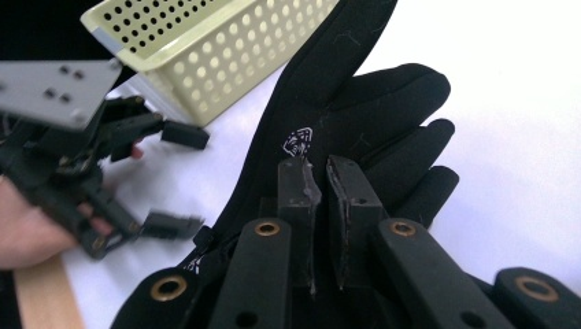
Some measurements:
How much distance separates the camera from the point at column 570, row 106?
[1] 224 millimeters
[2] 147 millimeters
[1] 224 millimeters
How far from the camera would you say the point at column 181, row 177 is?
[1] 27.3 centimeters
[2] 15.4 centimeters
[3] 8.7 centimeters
[1] 27.3 centimeters
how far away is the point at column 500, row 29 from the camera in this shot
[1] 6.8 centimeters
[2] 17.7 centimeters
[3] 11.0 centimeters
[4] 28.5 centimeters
[4] 28.5 centimeters
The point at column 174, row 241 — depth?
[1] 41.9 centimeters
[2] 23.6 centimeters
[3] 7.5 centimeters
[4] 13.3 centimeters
[2] 23.6 centimeters
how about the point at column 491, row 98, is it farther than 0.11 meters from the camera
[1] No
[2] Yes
[2] Yes
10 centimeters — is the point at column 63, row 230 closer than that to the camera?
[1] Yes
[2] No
[2] No
